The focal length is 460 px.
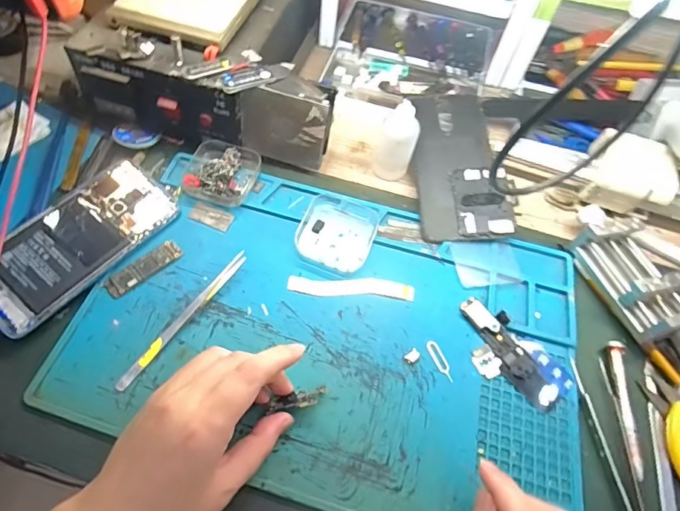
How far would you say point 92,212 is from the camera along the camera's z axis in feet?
1.206

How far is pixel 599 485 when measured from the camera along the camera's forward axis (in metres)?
0.327

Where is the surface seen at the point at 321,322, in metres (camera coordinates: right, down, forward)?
(-0.016, 0.052, 0.366)

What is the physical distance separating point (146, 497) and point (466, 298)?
0.266m

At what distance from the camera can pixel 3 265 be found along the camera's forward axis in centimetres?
33.0

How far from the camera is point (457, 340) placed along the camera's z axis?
370 mm

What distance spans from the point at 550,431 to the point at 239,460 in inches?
8.57

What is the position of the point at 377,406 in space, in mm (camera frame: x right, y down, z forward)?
(25, 107, 338)

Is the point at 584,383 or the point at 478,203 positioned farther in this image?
the point at 478,203

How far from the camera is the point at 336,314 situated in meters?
0.371

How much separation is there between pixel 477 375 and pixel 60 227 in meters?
0.347

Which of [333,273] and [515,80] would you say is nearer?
[333,273]

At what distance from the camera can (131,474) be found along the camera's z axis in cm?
25.2

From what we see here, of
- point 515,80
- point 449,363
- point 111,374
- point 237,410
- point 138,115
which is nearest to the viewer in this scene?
point 237,410

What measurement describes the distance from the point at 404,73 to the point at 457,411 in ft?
1.207

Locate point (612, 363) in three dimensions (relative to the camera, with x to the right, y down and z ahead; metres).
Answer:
(0.205, 0.080, 0.369)

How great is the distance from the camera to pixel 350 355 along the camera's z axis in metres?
0.356

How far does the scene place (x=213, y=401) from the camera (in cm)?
26.0

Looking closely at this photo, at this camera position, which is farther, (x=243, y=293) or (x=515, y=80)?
(x=515, y=80)

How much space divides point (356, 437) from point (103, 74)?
369 mm

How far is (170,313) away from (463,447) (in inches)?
9.22

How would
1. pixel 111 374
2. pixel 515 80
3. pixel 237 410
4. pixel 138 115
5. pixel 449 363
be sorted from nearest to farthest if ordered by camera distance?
pixel 237 410 < pixel 111 374 < pixel 449 363 < pixel 138 115 < pixel 515 80

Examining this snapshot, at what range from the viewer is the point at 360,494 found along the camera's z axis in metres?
0.306
